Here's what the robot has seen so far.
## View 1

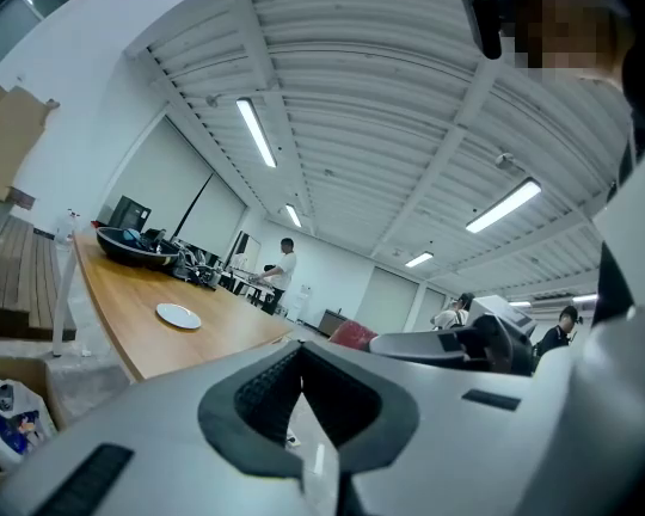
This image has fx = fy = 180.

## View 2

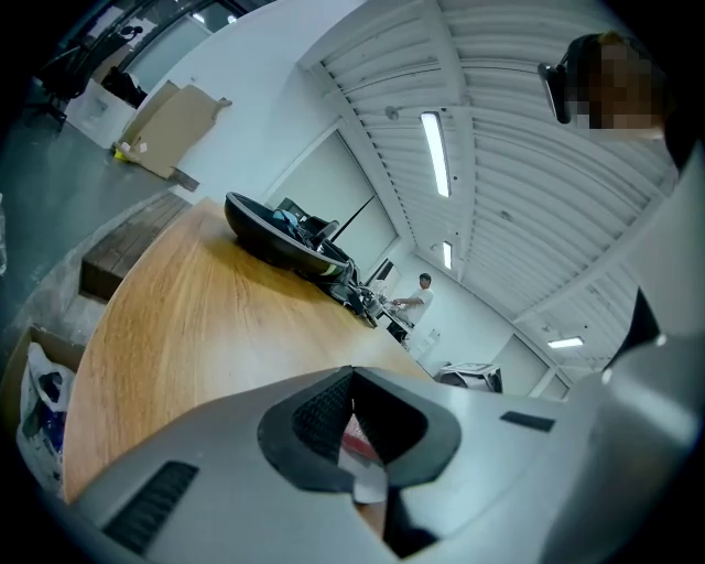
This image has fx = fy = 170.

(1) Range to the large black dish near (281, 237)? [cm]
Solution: 35 centimeters.
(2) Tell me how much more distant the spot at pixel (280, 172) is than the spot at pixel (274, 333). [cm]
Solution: Approximately 205 centimeters.
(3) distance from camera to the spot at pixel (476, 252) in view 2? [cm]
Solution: It's roughly 301 centimeters from the lens.
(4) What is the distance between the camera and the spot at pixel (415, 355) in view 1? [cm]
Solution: I'd say 12 centimeters.
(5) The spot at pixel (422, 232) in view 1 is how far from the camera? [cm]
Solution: Maybe 341 centimeters.
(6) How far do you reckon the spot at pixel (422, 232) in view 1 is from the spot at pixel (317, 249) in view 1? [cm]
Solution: They're about 277 centimeters apart.
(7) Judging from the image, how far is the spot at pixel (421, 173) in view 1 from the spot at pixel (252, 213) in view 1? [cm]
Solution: Close to 457 centimeters.
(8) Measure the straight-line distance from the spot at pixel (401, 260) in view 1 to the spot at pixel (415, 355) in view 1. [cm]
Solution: Around 530 centimeters.
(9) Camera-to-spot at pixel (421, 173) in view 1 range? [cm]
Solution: About 217 centimeters.
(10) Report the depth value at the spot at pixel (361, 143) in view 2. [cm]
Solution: Estimated at 263 centimeters.
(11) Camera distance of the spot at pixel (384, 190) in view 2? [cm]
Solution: Somewhere near 362 centimeters.
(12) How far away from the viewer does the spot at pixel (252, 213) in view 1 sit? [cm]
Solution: Somewhere near 513 centimeters.
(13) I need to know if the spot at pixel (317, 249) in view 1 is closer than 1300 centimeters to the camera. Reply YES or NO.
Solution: YES
